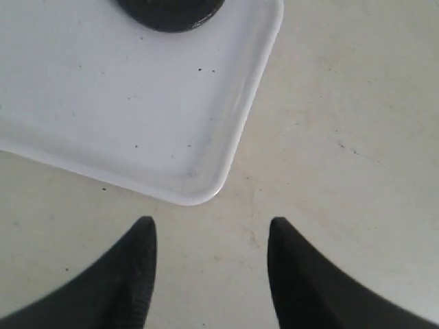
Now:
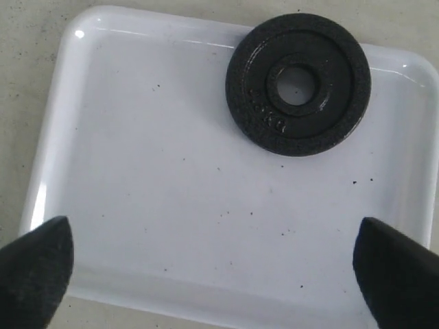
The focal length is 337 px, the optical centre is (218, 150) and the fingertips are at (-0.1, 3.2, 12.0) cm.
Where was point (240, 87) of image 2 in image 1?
out of view
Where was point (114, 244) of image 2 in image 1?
out of view
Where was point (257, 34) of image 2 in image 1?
out of view
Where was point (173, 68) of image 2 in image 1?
out of view
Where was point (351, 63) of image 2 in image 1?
out of view
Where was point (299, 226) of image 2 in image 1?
[144, 95]
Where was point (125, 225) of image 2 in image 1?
out of view
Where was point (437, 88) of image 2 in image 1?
[277, 8]
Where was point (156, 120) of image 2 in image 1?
out of view
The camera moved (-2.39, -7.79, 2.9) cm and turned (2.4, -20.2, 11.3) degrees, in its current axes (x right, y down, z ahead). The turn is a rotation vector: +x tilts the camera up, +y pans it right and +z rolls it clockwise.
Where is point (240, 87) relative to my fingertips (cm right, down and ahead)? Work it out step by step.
In image 1: out of view, so can't triangulate
Estimated depth: about 21.6 cm
Right of the camera = (x - centre x) * depth / focal length = (240 - 218) * 21.6 / 337 = 1.4 cm
Down from the camera = (y - centre y) * depth / focal length = (87 - 150) * 21.6 / 337 = -4.0 cm
From the fingertips = (right, down, depth) - fingertips = (1.4, -4.0, 21.6) - (-0.1, 3.2, 12.0) = (1.5, -7.2, 9.6) cm
Is that point where the fingertips would close? no
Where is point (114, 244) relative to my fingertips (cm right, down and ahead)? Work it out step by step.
In image 1: out of view, so can't triangulate
Estimated depth: about 22.5 cm
Right of the camera: about -6.8 cm
Down from the camera: about 6.2 cm
From the fingertips = (right, down, depth) - fingertips = (-6.8, 6.2, 22.5) - (-0.1, 3.2, 12.0) = (-6.7, 3.0, 10.5) cm
Is that point where the fingertips would close? no
